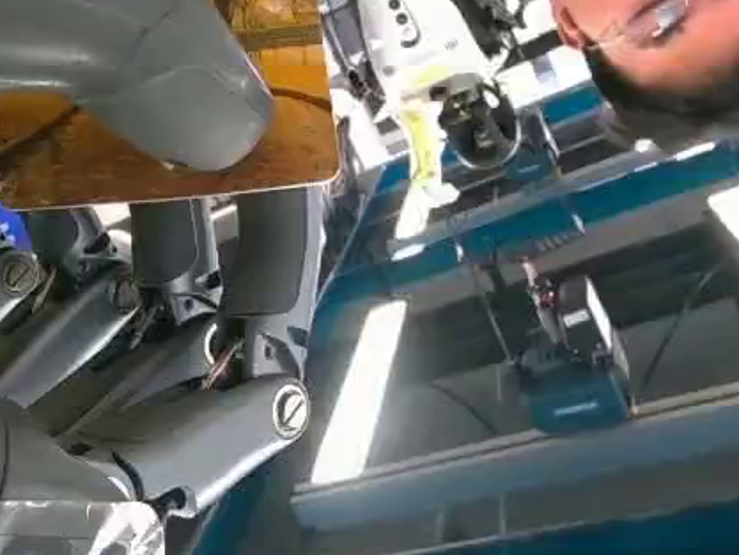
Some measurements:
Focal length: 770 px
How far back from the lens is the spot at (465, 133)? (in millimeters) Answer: Roughly 2110 mm from the viewpoint.
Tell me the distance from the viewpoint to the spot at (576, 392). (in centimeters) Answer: Its depth is about 221.4 cm.
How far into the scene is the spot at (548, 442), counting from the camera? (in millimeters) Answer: That's 2418 mm.
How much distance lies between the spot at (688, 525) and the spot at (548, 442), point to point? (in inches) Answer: Somewhere around 17.9 in.
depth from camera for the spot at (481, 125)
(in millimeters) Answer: That's 2093 mm.
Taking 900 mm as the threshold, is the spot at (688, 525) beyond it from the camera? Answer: Yes
